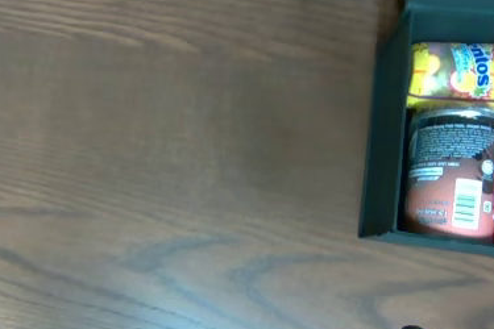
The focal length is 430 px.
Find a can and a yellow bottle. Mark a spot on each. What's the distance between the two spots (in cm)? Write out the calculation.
Can: at (455, 134), depth ≈ 33.2 cm
Yellow bottle: at (466, 73), depth ≈ 34.5 cm
Difference across the image ≈ 5.5 cm
Depth difference = 34.5 - 33.2 = 1.3 cm
Straight-line distance = √(difference across the image² + depth difference²) = √(5.5² + 1.3²) = 5.7 cm
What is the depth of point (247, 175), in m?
0.411
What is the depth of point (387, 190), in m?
0.332
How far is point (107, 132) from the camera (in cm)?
43.5
